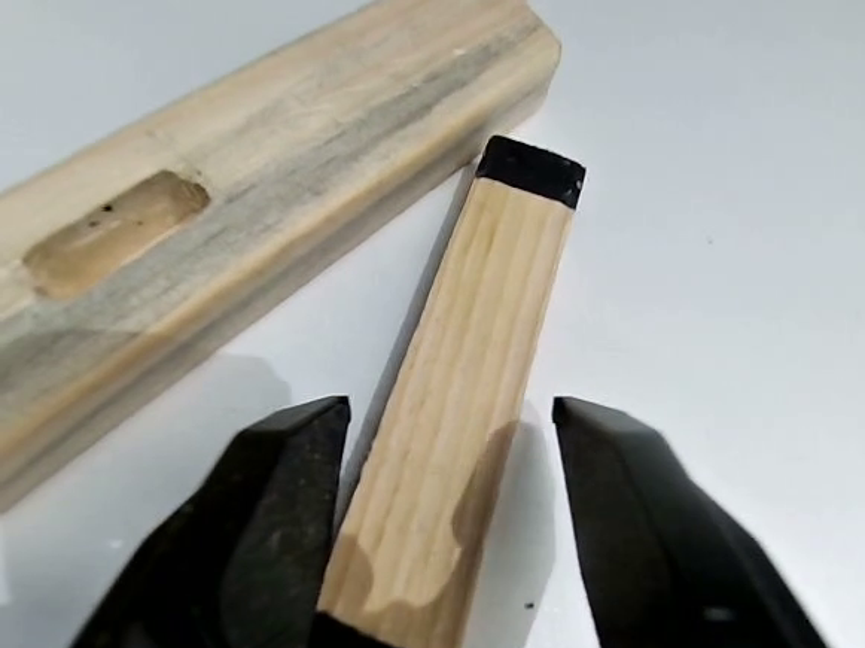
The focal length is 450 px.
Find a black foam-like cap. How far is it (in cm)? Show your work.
Position in the image: (511, 163)
Edges: (483, 155), (581, 186)
Span in the image = sqrt((581 - 483)^2 + (186 - 155)^2) = 103 px
Actual span ≈ 2.8 cm
Distance = focal length * actual span / span in the image = 450 * 2.8 / 103 = 12.2 cm
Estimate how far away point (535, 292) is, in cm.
11.5
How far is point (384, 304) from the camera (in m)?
0.125
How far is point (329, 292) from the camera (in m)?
0.122
